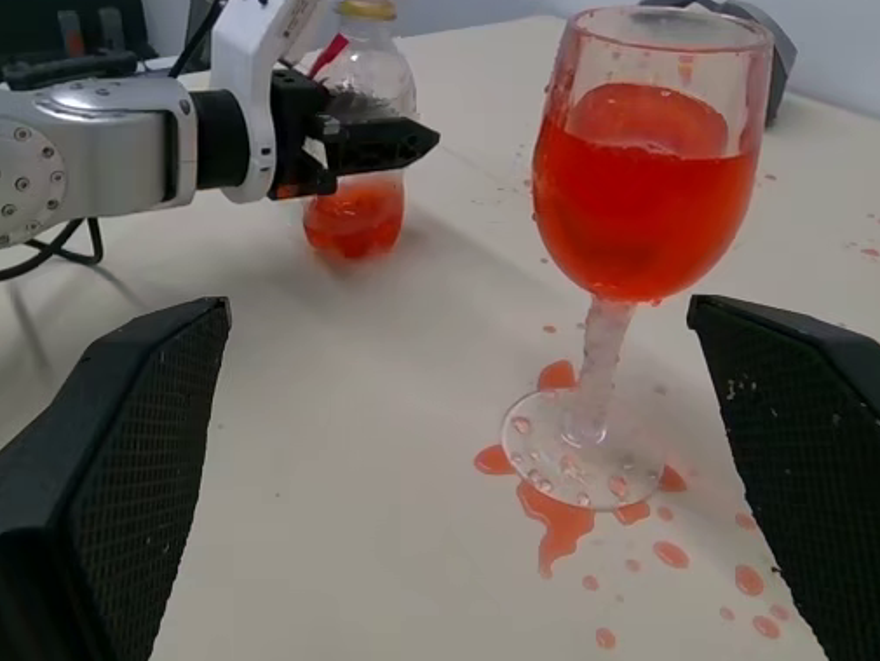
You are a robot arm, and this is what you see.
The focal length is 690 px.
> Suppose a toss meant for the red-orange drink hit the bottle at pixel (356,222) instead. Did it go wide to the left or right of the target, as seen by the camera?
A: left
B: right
A
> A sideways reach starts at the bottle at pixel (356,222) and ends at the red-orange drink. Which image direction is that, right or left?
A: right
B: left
A
